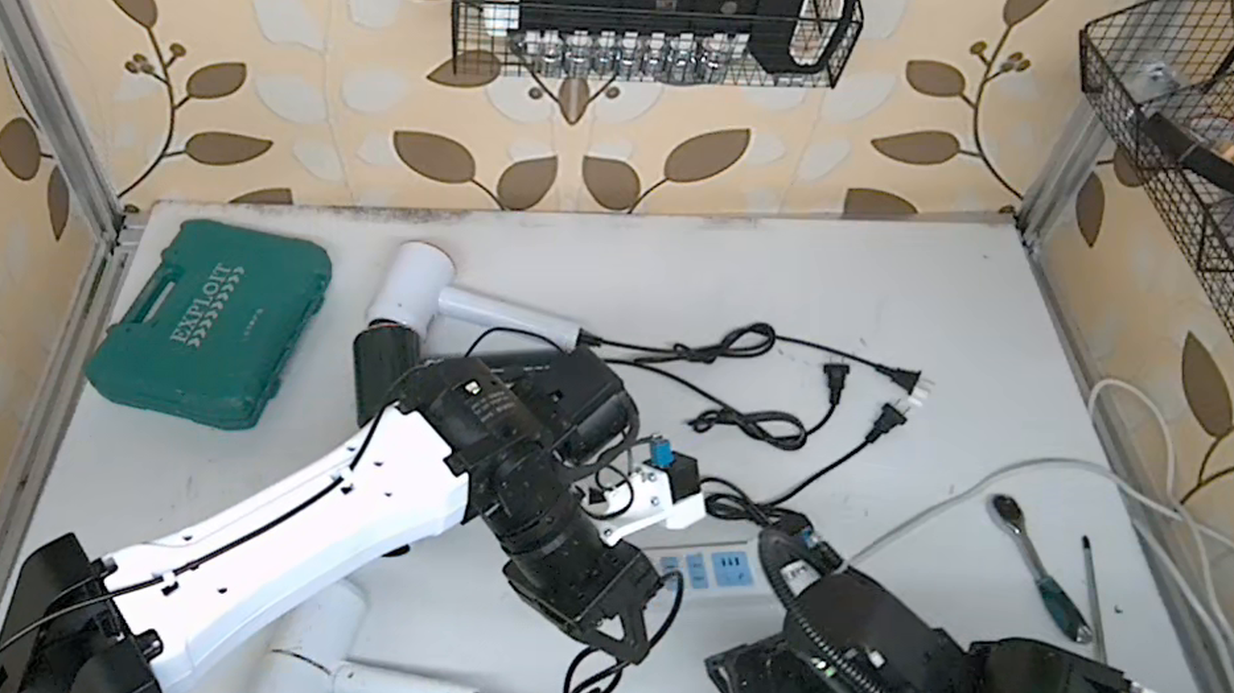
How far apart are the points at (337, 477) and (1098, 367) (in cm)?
101.7
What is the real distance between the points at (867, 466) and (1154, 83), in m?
0.443
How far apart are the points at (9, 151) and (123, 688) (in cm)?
82.2
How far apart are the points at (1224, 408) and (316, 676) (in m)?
0.893
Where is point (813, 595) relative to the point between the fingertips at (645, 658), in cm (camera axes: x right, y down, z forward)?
9.2, -6.9, -8.7
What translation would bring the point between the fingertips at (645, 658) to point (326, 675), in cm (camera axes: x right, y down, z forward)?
-25.0, 6.0, 12.9
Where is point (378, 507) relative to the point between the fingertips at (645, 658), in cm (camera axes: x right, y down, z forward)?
-16.3, -14.5, -19.6
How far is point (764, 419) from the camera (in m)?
1.027
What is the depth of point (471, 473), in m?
0.517
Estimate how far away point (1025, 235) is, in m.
1.243
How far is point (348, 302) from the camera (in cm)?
115.1
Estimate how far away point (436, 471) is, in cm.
51.1
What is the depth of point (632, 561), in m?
0.621
